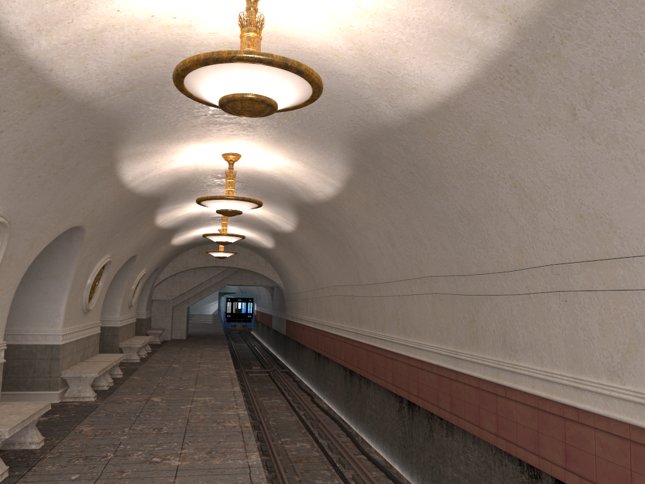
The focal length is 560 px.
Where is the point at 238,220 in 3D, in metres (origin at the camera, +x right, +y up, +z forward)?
(-2.36, 0.61, 15.66)

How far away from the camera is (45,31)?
3807 mm

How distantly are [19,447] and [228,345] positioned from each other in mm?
27352

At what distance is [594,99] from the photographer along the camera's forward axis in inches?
138

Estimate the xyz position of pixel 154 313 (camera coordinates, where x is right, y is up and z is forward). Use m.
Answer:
(-7.08, -3.00, 23.46)

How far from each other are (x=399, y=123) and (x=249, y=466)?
3.99 metres

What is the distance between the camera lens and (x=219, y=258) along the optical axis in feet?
58.5

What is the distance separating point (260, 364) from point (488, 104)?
871 inches

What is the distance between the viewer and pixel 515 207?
16.4 ft

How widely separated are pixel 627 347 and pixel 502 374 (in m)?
1.93

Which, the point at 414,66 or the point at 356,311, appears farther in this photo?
the point at 356,311

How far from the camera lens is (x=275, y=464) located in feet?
30.5

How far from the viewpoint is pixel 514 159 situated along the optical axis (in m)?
4.61

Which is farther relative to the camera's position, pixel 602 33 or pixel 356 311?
pixel 356 311

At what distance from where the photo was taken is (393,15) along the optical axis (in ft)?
13.1

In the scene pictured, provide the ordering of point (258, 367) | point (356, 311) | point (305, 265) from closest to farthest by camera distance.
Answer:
point (356, 311), point (305, 265), point (258, 367)

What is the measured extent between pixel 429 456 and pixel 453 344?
2.02m

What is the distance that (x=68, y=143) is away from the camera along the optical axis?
5739 mm

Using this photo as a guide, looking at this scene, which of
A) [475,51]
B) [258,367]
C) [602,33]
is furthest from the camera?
[258,367]

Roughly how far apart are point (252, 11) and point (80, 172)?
383 centimetres

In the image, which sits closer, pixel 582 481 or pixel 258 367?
pixel 582 481

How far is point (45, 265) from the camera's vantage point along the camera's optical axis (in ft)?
30.8

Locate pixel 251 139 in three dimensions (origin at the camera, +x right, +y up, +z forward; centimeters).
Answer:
(-99, 141, 770)
